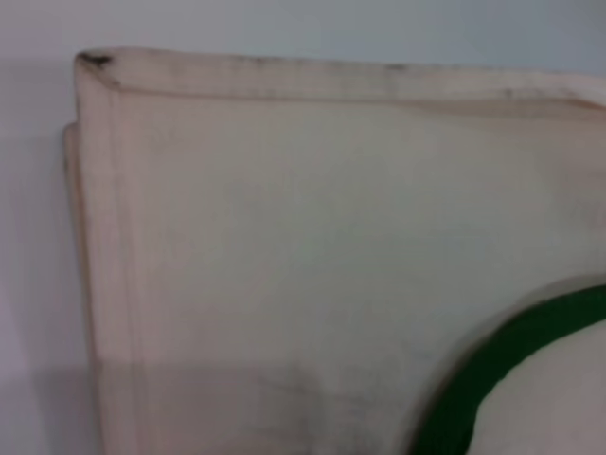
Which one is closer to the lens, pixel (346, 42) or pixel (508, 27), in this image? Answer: Comparing how far pixel (346, 42) and pixel (508, 27) are from the camera, the nearer is pixel (346, 42).
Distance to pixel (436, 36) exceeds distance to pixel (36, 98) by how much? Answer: Subtracting the depth of pixel (36, 98) from that of pixel (436, 36) gives 9.0 cm.
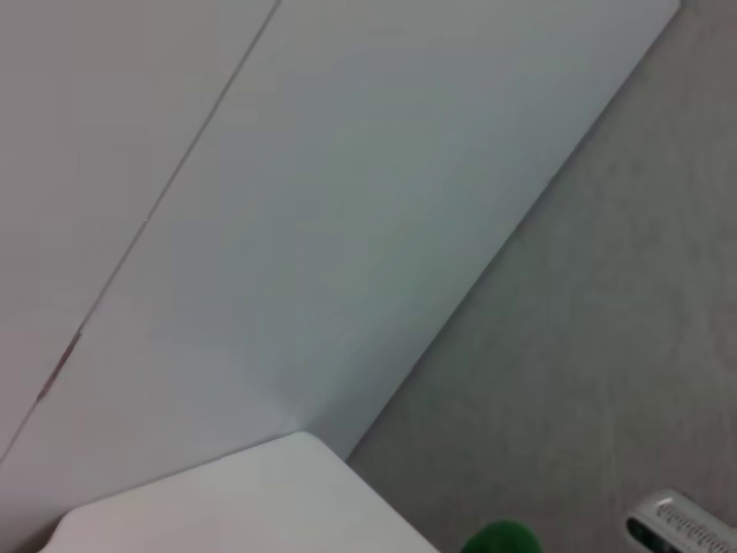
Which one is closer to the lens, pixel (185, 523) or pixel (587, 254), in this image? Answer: Comparing how far pixel (185, 523) and pixel (587, 254) are from the camera, the nearer is pixel (185, 523).
